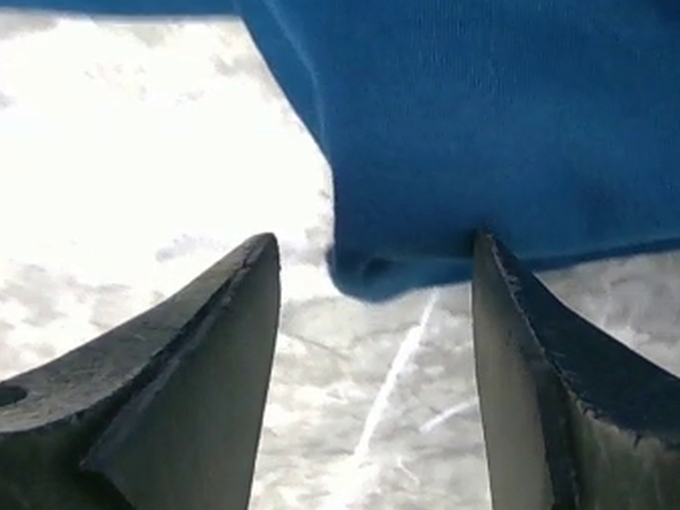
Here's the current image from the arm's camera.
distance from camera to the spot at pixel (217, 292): 0.117 m.
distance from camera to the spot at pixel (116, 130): 0.187 m.
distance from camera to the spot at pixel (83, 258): 0.201 m.
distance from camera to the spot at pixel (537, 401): 0.080 m.
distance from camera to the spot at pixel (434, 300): 0.191 m.
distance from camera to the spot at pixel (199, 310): 0.109 m.
